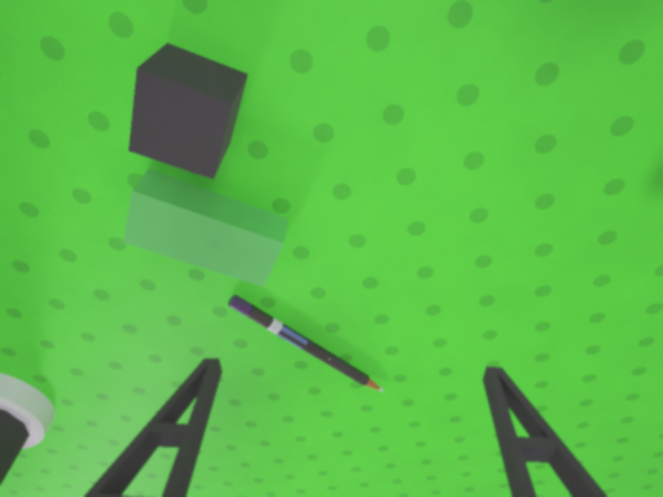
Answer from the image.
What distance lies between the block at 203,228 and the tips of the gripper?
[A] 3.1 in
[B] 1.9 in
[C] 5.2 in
[C]
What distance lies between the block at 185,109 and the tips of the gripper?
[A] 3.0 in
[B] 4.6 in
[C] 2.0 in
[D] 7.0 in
[B]
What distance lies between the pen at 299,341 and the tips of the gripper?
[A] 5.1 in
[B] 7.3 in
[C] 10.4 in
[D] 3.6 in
[B]
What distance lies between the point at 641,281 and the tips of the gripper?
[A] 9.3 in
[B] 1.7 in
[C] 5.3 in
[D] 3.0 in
[A]
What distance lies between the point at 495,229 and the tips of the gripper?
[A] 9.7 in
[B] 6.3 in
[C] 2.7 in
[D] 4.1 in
[B]
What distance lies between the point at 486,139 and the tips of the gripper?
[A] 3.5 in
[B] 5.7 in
[B]
